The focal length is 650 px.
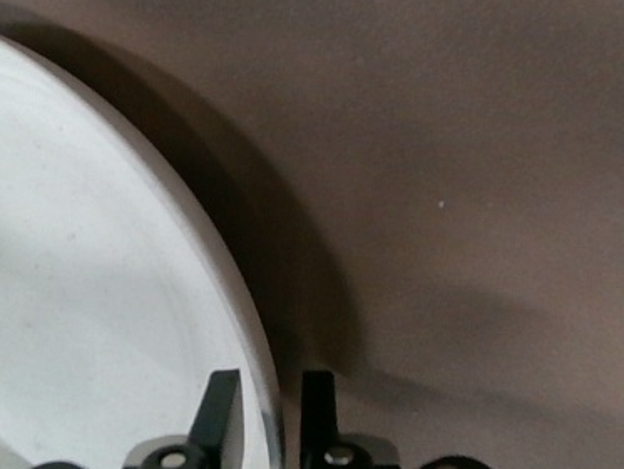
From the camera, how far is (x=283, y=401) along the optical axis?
178mm

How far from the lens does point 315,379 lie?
0.512 ft

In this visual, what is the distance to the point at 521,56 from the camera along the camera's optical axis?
0.391 feet

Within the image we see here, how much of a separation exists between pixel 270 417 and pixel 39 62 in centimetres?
9.0

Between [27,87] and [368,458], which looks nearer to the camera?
[368,458]

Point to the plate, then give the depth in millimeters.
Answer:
(72, 270), 181 millimeters

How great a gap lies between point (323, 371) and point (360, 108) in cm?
6.6

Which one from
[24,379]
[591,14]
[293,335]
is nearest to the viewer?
[591,14]

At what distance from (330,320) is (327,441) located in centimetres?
3.7

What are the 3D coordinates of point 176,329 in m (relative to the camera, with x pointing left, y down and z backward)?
(0.035, 0.024, -0.172)

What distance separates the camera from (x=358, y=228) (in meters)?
0.148

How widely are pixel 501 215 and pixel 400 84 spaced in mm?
34

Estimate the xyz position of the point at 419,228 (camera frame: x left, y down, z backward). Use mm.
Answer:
(-23, -1, -142)

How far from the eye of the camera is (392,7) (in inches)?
4.92

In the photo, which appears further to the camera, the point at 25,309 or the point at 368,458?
the point at 25,309

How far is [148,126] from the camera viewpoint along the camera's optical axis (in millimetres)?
161

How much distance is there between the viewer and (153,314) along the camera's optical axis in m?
0.174

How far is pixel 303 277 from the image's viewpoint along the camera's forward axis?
16.0cm
